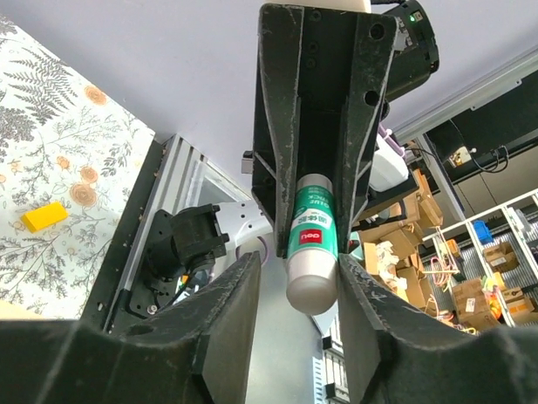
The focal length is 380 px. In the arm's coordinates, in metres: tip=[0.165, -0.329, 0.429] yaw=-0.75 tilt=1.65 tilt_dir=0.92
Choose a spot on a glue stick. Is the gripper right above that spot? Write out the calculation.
Glue stick: at (314, 244)
Going straight down, the gripper lands at: (296, 260)
Gap right in the image ≈ -0.006 m, after correcting for the viewing angle (in raw pixels, the point is right of the landing spot)
Gap up in the image ≈ -0.004 m
Image right, in the arm's axes = (cos(yaw), sin(yaw)) = (cos(-0.75), sin(-0.75)) = (0.732, -0.682)
Image up, in the arm's axes = (-sin(yaw), cos(yaw)) = (0.682, 0.732)
Move = gap right × image right + gap up × image up = -0.006 × (0.732, -0.682) + (-0.004) × (0.682, 0.732) = (-0.007, 0.001) m
New position = tip + move = (0.165, -0.329) + (-0.007, 0.001) = (0.158, -0.328) m
Distance to move = √((-0.007)² + 0.001²) = 0.007 m
Lined up (within 0.02 m)? 0.007 < 0.02, so yes
